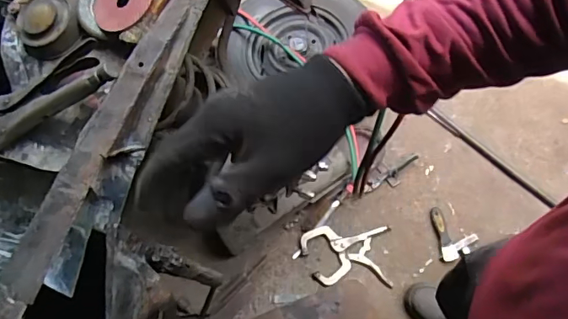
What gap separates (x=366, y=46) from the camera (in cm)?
34.2

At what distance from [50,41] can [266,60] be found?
105.3cm

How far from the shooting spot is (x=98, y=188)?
493 mm

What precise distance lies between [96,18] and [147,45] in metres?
0.068

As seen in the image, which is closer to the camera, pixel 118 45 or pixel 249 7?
pixel 118 45

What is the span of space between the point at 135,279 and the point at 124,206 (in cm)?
10.2

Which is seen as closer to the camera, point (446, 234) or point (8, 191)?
point (8, 191)

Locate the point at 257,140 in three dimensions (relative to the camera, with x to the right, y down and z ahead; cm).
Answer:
(-1.7, -1.4, 32.8)

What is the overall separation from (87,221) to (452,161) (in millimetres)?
1223

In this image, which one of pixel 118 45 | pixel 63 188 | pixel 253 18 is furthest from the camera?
pixel 253 18

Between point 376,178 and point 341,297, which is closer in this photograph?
point 341,297

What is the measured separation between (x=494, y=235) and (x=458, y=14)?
1.187 metres

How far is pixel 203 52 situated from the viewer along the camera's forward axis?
1.057 m

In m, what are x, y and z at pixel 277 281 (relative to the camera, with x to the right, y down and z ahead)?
(-0.014, 0.350, 1.416)

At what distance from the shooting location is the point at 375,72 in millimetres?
335

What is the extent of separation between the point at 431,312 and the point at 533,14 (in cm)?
111.4

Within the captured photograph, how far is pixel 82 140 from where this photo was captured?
44.9 centimetres

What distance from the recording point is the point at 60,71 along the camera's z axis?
0.490 metres

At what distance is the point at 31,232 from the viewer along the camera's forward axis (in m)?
0.429

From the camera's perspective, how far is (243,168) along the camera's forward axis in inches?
13.01

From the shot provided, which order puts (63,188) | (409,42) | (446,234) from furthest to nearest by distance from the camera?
(446,234)
(63,188)
(409,42)

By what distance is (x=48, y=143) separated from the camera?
51.6 centimetres

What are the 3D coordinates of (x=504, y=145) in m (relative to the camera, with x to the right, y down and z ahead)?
(0.711, -0.048, 1.477)
